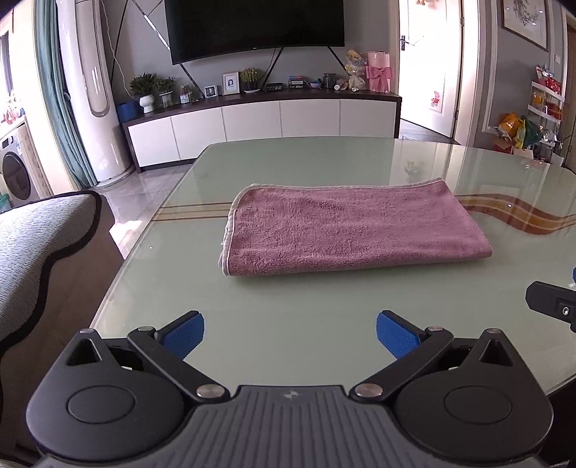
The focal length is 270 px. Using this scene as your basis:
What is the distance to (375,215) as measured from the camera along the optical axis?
0.37 meters

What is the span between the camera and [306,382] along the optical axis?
200 millimetres

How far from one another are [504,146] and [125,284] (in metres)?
2.65

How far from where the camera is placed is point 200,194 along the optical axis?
46.0cm

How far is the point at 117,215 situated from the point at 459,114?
112.35 inches

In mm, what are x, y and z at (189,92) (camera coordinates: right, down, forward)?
(-778, -1203, 1744)

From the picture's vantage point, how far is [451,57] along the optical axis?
164.3 centimetres

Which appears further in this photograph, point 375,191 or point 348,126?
point 348,126

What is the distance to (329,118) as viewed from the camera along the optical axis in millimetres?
1618

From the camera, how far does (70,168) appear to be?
164.4 centimetres

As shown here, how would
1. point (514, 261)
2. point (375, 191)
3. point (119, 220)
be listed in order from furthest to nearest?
1. point (119, 220)
2. point (375, 191)
3. point (514, 261)

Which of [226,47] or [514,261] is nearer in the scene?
[514,261]

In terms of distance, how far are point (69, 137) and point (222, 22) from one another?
146.4cm

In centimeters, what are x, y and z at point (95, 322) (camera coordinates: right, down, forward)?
(-23.4, 9.1, 25.4)

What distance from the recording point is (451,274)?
0.28 m

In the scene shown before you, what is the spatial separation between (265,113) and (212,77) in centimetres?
61.1

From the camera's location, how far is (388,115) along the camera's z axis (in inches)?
61.68
